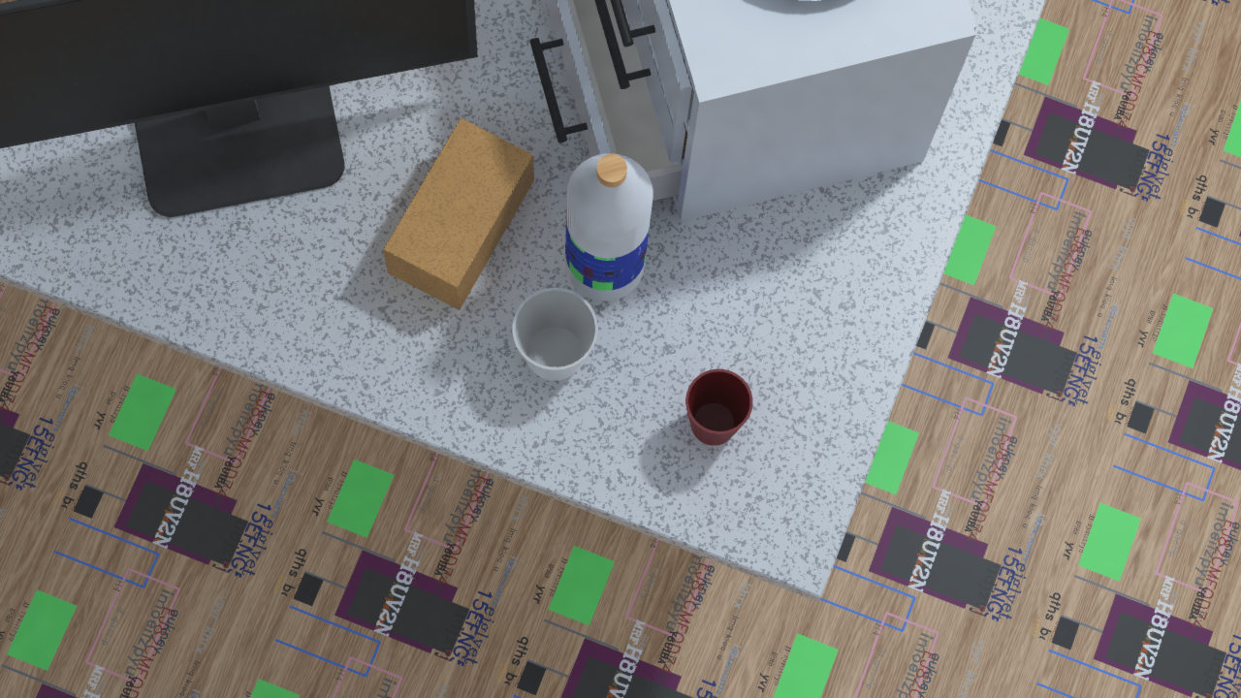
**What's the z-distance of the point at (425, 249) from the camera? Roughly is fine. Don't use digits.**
Two hundred seventy-six centimetres

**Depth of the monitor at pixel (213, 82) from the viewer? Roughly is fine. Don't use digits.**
Two hundred seventy-two centimetres

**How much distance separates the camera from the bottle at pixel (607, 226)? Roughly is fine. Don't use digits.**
Two hundred sixty-one centimetres

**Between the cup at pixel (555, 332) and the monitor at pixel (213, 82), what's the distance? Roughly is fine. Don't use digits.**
Forty-six centimetres

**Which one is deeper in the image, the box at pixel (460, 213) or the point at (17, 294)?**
The point at (17, 294)

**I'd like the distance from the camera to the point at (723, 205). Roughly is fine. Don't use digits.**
Two hundred eighty-five centimetres

